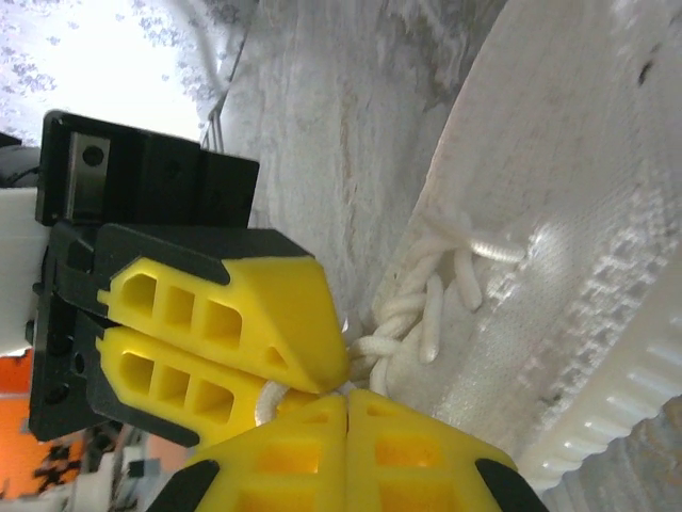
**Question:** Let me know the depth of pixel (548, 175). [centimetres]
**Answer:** 11.2 centimetres

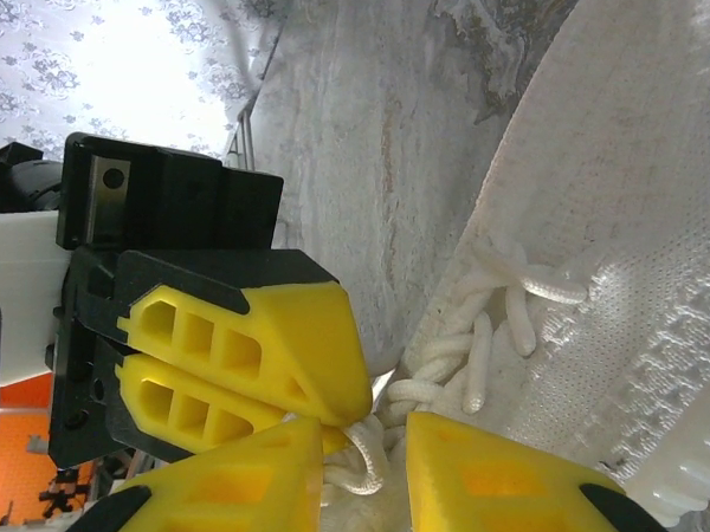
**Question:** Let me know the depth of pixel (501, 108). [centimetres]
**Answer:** 18.7 centimetres

